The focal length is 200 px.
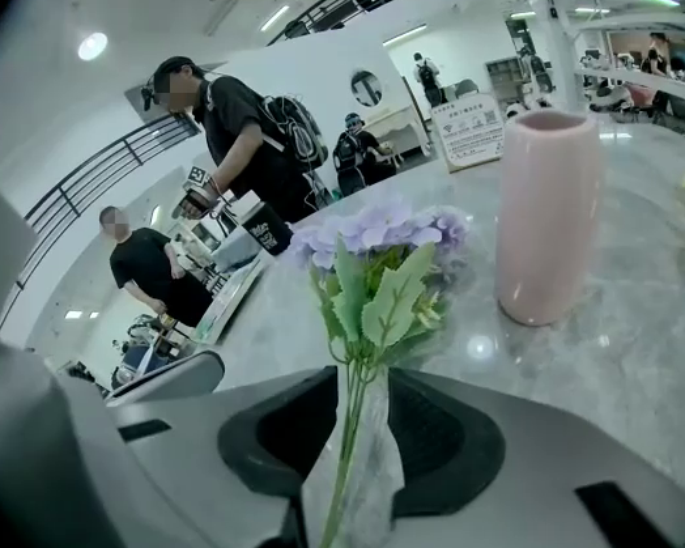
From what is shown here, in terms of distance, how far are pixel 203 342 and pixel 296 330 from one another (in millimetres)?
239

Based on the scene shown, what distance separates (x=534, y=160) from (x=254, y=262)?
1.707ft

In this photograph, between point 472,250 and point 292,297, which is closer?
point 472,250

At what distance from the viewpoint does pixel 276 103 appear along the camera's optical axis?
65.2cm

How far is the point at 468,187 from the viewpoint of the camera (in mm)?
248

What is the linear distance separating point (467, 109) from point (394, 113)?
283.9cm

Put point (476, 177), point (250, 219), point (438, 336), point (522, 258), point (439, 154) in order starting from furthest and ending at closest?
point (439, 154), point (250, 219), point (476, 177), point (438, 336), point (522, 258)

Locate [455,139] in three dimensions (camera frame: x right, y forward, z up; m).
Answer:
(0.190, 0.269, 0.235)

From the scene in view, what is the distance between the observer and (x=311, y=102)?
2.498 metres

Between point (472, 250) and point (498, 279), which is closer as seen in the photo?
point (498, 279)

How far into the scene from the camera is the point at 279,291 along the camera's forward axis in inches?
14.16

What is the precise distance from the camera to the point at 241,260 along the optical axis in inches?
53.98

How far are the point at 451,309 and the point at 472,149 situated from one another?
0.299 metres

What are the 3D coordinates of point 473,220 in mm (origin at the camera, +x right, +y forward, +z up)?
(156, 202, 65)

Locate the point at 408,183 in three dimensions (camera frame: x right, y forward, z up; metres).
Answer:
(0.131, 0.364, 0.183)

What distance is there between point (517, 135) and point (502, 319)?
0.419ft

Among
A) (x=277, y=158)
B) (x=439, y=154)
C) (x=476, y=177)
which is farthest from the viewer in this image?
(x=439, y=154)

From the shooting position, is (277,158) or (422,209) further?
(277,158)

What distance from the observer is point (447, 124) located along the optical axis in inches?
10.35

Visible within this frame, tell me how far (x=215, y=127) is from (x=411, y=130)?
2.731 meters

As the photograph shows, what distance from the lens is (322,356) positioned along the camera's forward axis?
0.663ft

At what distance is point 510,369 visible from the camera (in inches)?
3.87

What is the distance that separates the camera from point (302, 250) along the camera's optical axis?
160 mm
